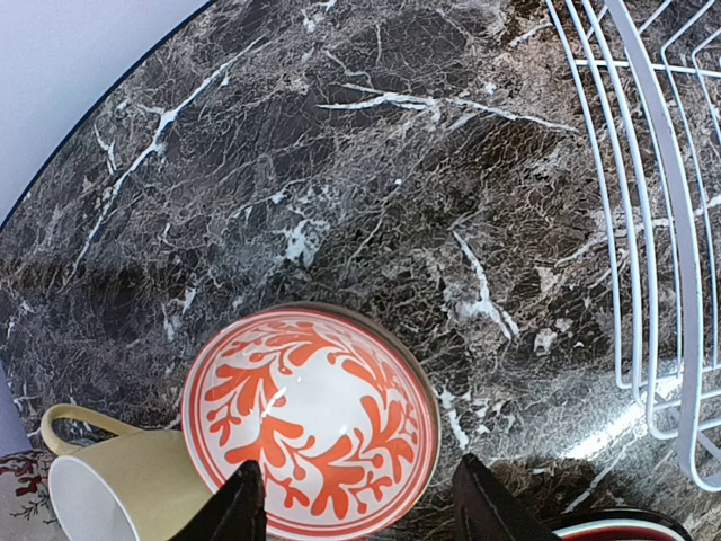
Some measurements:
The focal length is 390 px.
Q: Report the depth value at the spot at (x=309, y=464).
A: 19.2 cm
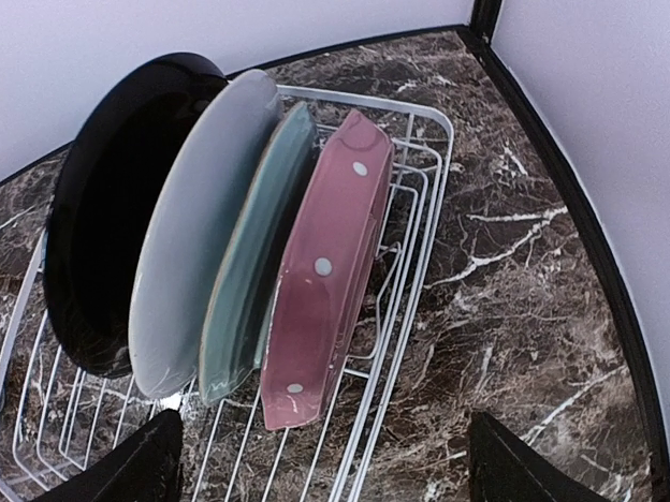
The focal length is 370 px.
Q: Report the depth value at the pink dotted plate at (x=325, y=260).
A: 13.7 cm
